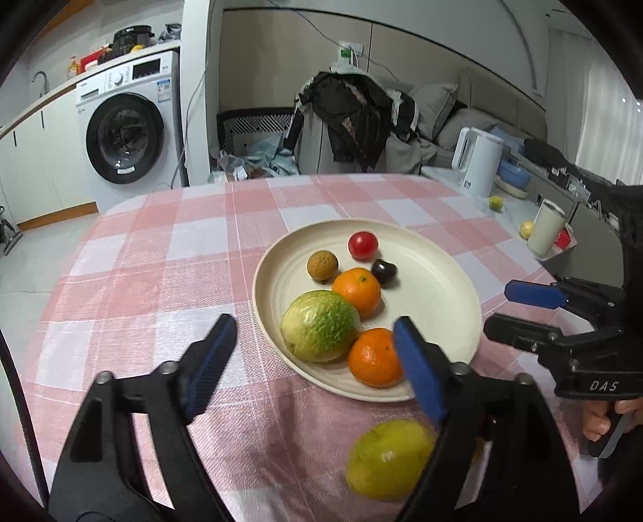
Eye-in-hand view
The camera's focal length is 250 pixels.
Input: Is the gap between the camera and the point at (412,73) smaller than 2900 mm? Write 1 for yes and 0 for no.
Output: 1
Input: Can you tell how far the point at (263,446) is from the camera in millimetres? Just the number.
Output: 113
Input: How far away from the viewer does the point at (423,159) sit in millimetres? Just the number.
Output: 1065
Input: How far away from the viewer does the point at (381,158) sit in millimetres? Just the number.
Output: 1040
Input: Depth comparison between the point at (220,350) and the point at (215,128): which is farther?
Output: point at (215,128)
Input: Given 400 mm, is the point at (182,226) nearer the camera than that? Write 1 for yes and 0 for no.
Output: 1
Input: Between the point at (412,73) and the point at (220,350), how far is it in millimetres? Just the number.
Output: 2052
